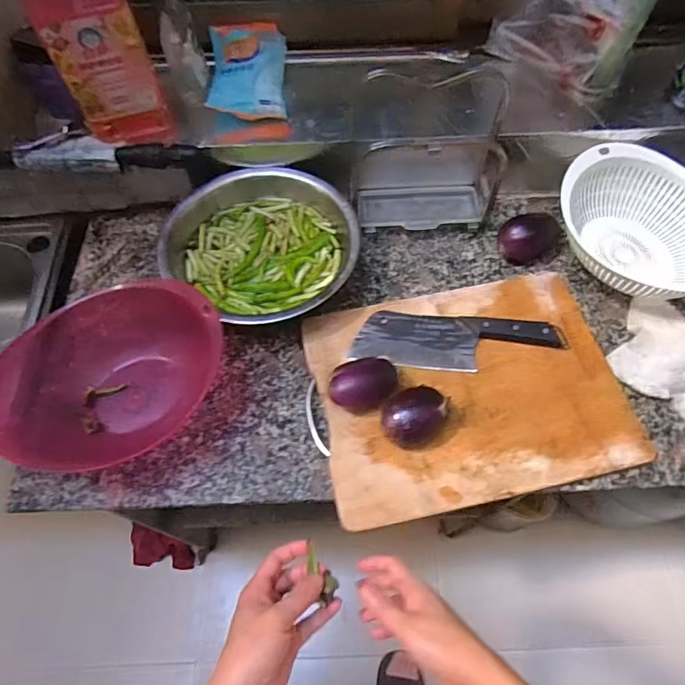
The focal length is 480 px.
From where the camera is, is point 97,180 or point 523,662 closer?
point 97,180

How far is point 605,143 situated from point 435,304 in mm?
358

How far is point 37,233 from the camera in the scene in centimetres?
79.5

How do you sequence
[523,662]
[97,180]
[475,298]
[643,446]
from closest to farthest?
[643,446], [475,298], [97,180], [523,662]

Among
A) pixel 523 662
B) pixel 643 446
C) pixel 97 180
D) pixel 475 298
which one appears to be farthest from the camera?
pixel 523 662

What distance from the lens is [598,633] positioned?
46.50 inches

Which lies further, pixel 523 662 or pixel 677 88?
pixel 523 662

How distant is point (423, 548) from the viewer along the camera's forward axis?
1233 millimetres

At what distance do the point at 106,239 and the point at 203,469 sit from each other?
42.0 cm

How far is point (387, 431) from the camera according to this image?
56.7 centimetres

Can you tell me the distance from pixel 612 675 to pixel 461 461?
0.948 metres

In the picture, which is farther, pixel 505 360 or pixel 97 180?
pixel 97 180

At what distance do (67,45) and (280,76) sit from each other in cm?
28.1

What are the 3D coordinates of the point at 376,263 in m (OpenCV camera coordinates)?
(0.053, -0.124, 0.752)

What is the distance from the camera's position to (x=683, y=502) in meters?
0.972

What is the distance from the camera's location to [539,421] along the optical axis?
0.606m

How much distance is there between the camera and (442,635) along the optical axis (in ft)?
1.230

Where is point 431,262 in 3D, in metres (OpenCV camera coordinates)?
(0.140, -0.126, 0.756)

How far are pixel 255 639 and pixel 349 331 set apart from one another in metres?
0.402

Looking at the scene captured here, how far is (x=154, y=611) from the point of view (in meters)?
1.480

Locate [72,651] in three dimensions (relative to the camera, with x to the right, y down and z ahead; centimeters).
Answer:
(-75.8, 86.6, 134.9)

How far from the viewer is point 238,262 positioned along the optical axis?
70.2 cm

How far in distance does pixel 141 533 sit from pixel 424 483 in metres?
0.903
